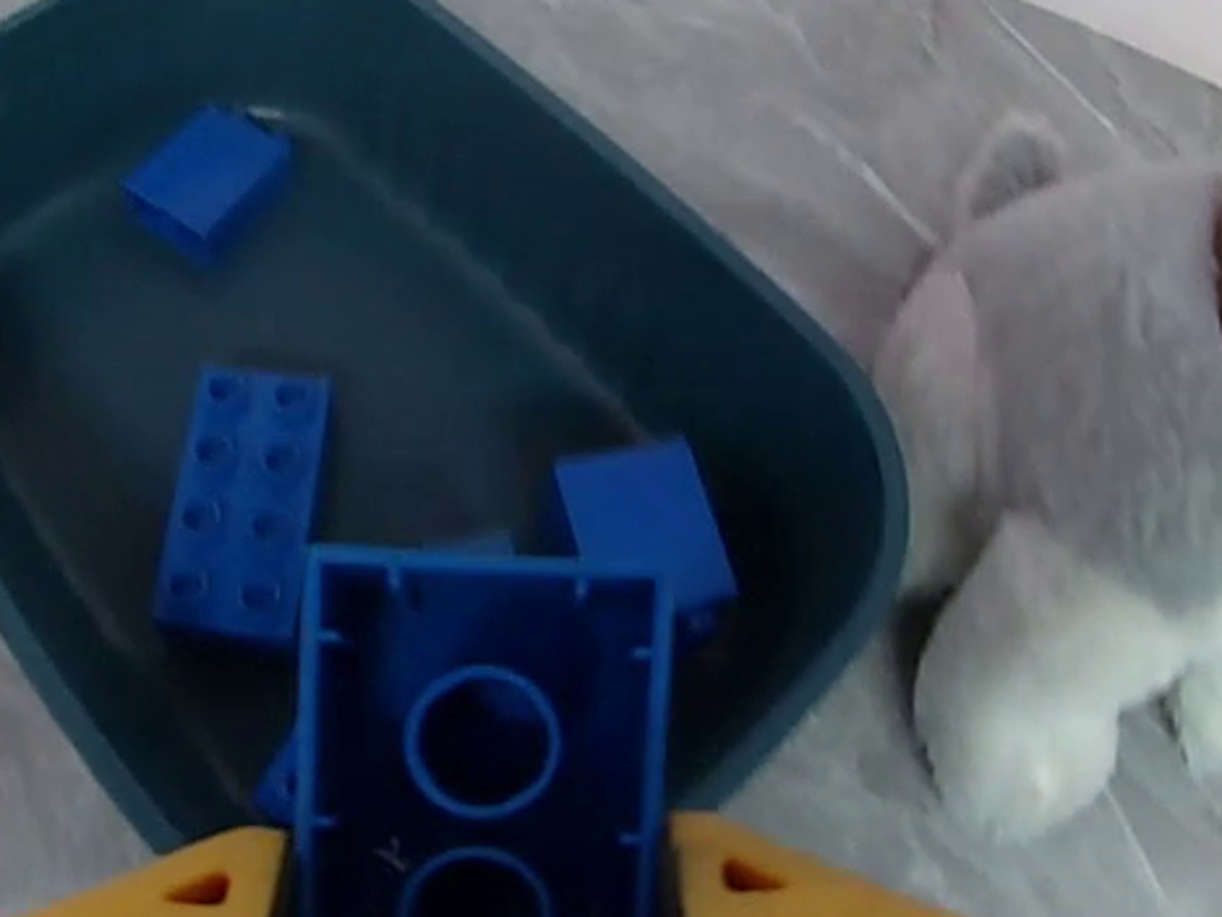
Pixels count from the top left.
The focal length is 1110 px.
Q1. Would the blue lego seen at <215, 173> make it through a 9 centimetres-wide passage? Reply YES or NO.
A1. YES

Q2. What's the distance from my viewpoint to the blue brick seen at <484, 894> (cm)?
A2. about 8 centimetres

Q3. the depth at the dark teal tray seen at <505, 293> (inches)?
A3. about 11 inches

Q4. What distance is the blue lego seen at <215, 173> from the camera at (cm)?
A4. about 29 centimetres

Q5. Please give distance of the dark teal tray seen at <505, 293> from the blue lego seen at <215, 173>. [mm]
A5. about 86 millimetres

